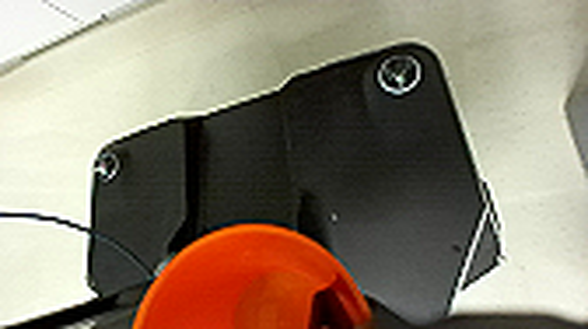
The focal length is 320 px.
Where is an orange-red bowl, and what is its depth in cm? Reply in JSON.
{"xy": [246, 285], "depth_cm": 15.1}
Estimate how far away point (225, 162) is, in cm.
55.5
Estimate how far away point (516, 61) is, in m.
0.635
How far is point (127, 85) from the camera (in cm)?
100.5
